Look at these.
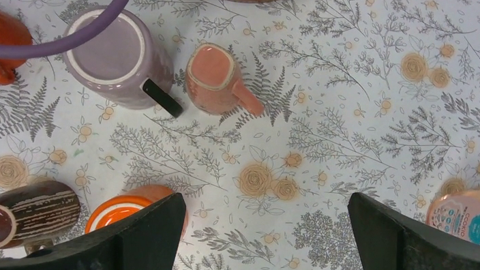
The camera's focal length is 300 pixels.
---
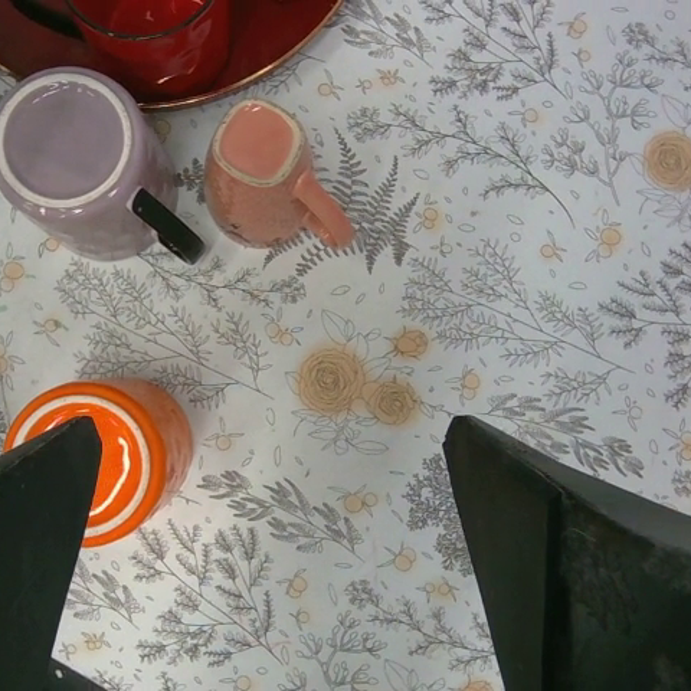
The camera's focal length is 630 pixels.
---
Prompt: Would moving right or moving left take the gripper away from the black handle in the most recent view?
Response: Right.

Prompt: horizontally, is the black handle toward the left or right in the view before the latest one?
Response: Left.

